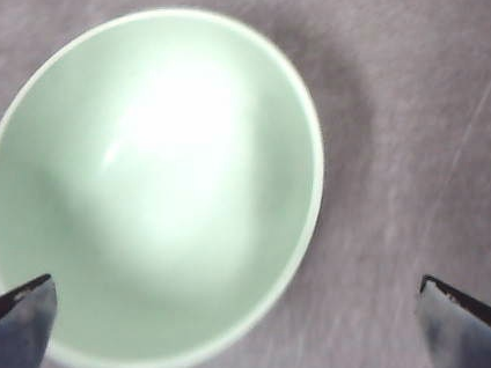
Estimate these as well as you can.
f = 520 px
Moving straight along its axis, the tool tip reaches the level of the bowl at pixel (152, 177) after 12 cm.
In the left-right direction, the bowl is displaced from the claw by 4 cm left.
